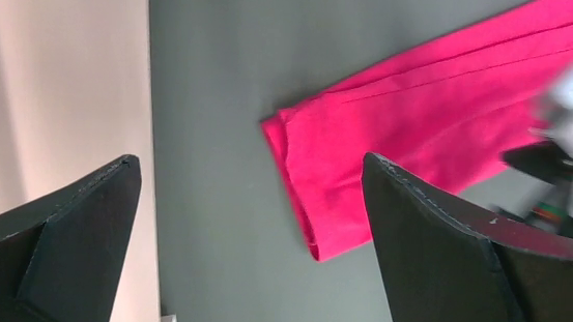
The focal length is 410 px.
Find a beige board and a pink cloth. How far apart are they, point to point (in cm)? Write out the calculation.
Beige board: at (39, 54), depth ≈ 27.6 cm
Pink cloth: at (447, 104), depth ≈ 36.5 cm
Offset in the image plane ≈ 32.6 cm
Depth offset = 36.5 − 27.6 = 8.9 cm
Distance = √(offset in the image plane² + depth offset²) = √(32.6² + 8.9²) = 33.8 cm
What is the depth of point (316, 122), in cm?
34.8
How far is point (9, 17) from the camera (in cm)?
27.0
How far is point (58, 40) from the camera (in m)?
0.280
